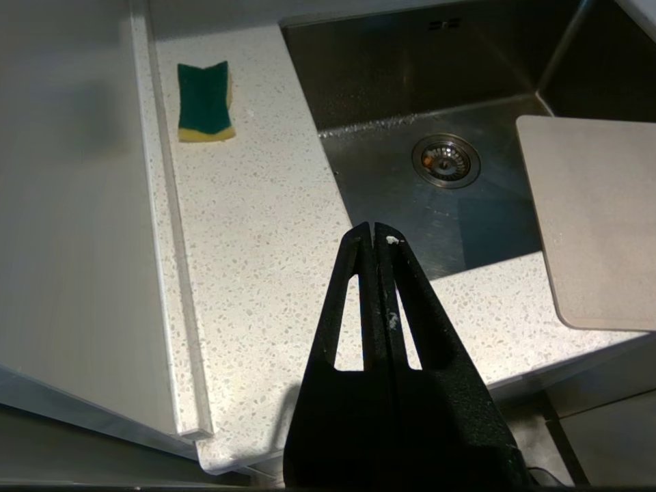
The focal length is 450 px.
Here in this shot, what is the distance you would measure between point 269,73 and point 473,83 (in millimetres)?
424

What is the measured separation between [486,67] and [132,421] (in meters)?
0.755

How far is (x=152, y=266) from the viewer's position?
0.349 m

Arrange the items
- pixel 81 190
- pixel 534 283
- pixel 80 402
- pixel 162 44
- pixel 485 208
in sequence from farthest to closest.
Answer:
pixel 485 208, pixel 162 44, pixel 534 283, pixel 81 190, pixel 80 402

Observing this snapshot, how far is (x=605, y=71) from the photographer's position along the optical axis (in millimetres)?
690

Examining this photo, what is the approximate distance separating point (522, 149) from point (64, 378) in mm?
456

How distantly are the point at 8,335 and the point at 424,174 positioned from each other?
0.651 m

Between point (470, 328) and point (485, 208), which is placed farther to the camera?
point (485, 208)

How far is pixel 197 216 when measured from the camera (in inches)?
16.66

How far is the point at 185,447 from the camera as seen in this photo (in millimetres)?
318

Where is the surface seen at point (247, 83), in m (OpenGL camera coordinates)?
(-0.092, 0.185, -0.511)

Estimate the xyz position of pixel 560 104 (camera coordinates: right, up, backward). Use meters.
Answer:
(0.423, 0.256, -0.797)

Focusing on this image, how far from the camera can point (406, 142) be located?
770 millimetres

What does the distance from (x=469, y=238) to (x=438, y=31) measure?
1.043 feet

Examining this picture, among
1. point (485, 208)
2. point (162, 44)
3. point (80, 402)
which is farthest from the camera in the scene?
point (485, 208)

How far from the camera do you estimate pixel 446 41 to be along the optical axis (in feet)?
2.267

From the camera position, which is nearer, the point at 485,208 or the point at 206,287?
the point at 206,287

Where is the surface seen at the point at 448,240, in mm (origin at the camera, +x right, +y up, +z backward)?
(183, 8, -669)

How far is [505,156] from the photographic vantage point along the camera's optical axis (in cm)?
76.3

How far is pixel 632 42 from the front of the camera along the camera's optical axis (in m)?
0.637

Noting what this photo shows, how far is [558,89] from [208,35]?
615 millimetres

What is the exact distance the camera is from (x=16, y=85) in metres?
0.223

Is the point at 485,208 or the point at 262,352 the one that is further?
the point at 485,208
